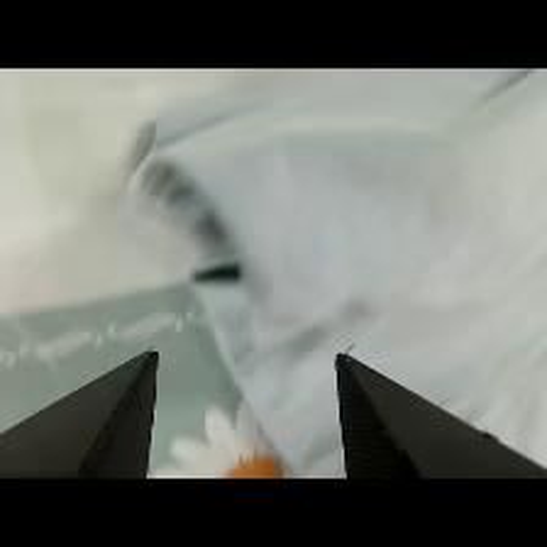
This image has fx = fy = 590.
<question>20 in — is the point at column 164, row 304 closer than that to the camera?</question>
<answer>yes</answer>
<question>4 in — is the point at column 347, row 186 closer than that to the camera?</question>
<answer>no</answer>
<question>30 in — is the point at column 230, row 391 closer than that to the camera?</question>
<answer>yes</answer>
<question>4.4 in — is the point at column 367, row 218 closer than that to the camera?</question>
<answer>no</answer>
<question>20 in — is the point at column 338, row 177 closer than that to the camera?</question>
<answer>yes</answer>
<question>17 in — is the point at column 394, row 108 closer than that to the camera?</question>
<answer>yes</answer>
